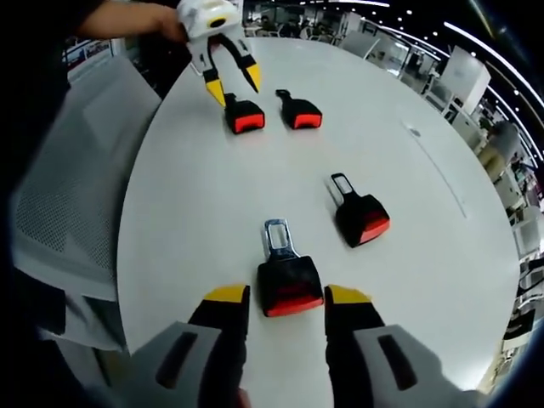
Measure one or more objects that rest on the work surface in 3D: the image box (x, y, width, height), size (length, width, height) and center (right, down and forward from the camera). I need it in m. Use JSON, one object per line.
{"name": "black seat belt buckle", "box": [258, 219, 66, 98], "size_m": [0.083, 0.048, 0.027], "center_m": [0.009, 0.053, 0.148]}

